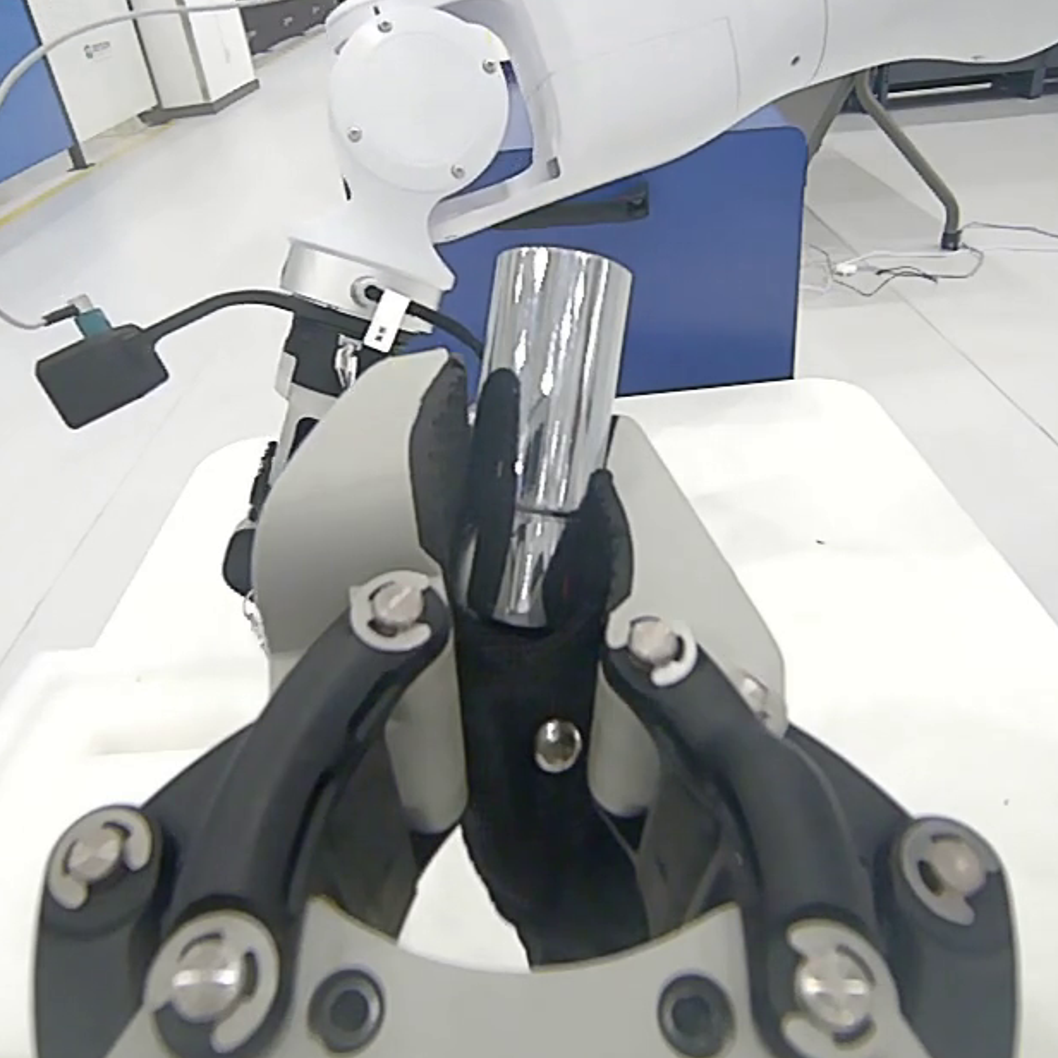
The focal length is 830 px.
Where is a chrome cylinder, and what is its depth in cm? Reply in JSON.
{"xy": [550, 407], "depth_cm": 12.3}
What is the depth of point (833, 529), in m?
0.569
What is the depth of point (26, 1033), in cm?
30.6
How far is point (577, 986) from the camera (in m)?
0.062
